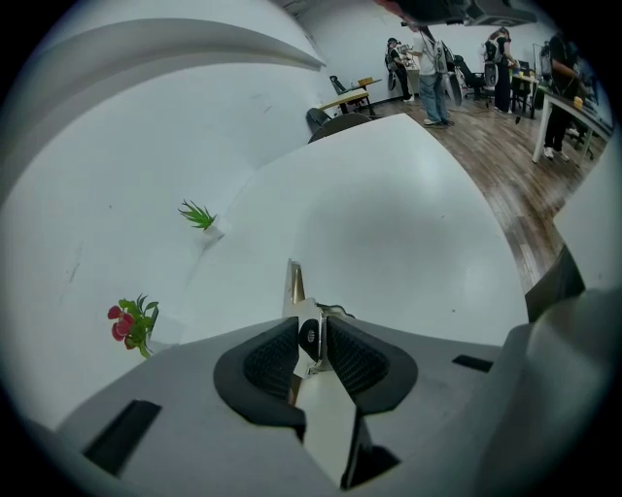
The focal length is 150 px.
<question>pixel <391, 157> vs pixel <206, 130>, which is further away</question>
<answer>pixel <206, 130></answer>
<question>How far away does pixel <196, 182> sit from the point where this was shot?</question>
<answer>37.5 centimetres</answer>
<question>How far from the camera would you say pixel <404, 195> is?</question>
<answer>16.6 centimetres</answer>
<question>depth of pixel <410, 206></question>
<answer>15.4 centimetres</answer>
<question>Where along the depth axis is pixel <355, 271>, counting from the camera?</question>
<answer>14.8 centimetres</answer>
